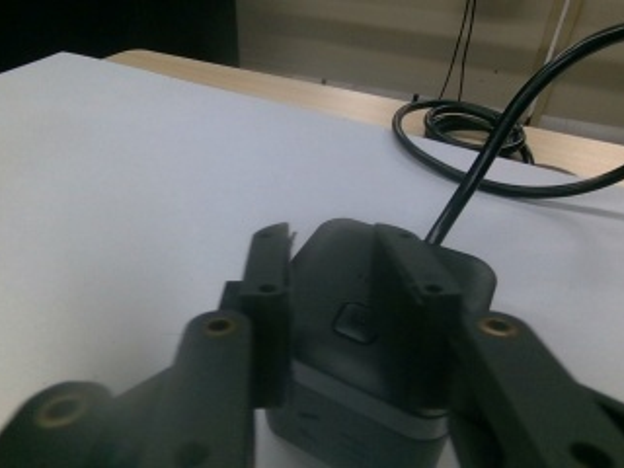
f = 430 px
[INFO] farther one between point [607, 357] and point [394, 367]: point [607, 357]
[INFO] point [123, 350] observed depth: 177 mm
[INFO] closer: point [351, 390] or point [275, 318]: point [275, 318]
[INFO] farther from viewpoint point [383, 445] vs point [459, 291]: point [383, 445]
